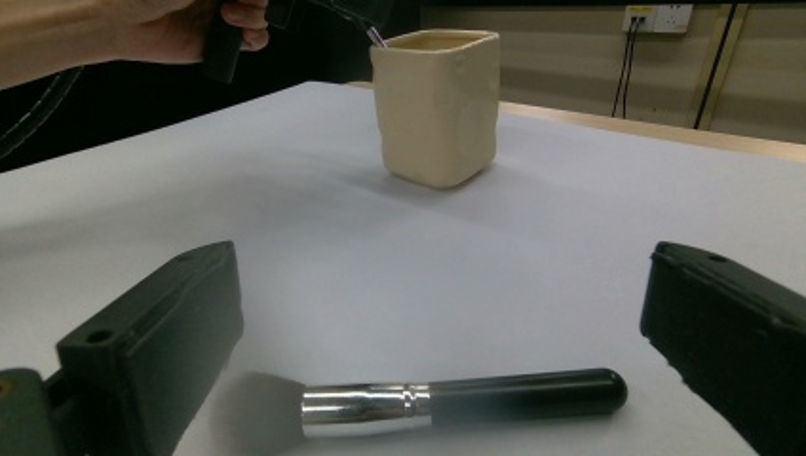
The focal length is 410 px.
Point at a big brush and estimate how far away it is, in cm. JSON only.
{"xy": [457, 401], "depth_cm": 16.4}
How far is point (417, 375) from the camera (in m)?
0.19
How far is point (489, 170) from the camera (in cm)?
36.3
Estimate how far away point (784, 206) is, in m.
0.28
